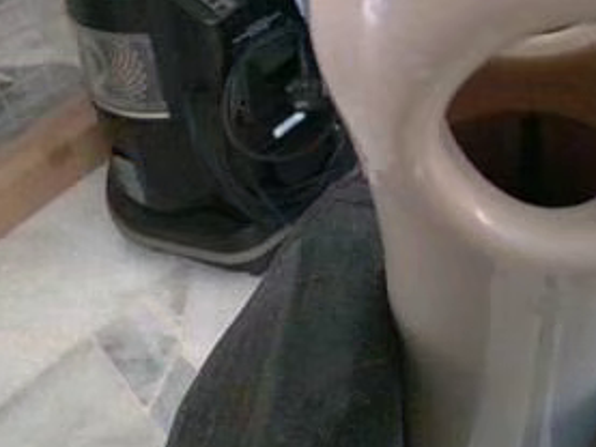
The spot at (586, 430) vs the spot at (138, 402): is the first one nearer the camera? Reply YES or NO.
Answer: YES
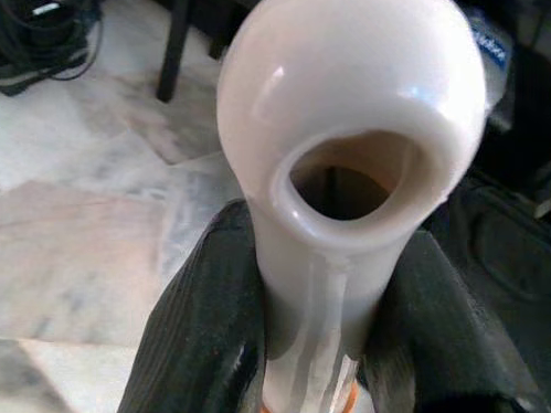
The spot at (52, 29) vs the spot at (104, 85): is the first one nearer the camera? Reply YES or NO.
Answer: YES
